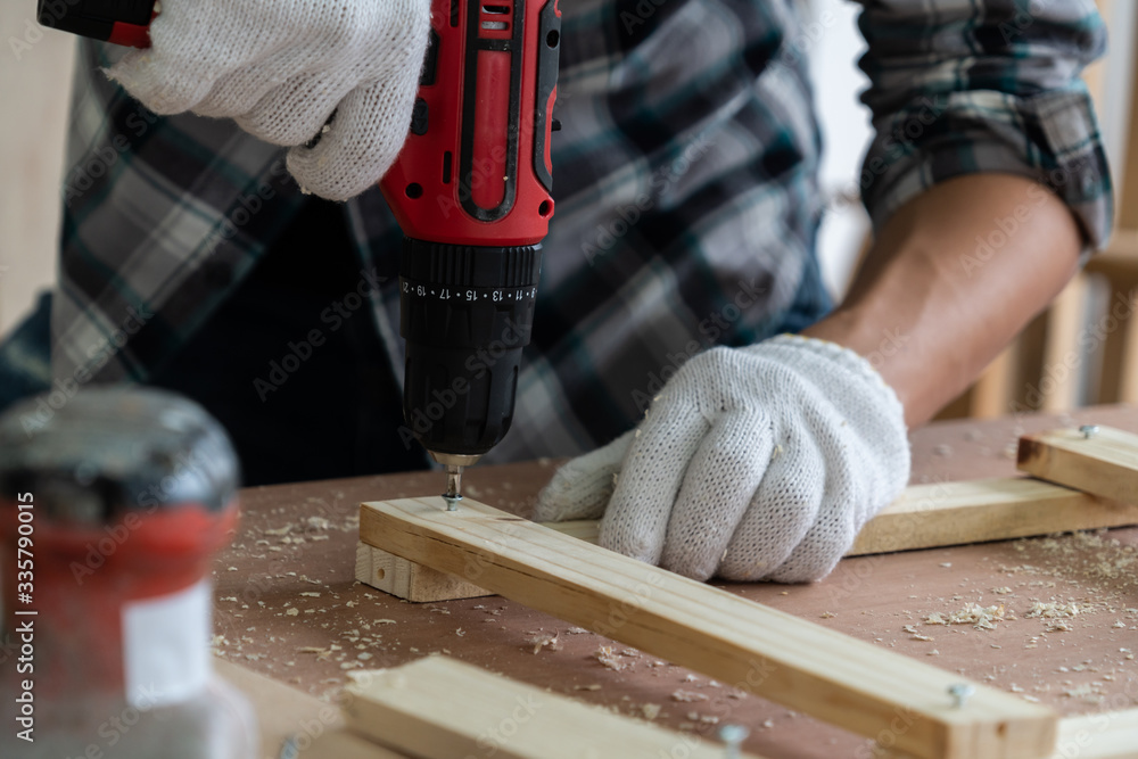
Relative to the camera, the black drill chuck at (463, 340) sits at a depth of 66.9cm.
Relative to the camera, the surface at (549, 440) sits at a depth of 97.5cm.
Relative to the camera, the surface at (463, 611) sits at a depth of 69.7cm.
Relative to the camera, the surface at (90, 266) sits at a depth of 92.0cm.
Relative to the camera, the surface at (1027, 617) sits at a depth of 69.7cm.
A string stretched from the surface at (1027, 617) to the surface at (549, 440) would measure 34.7cm.
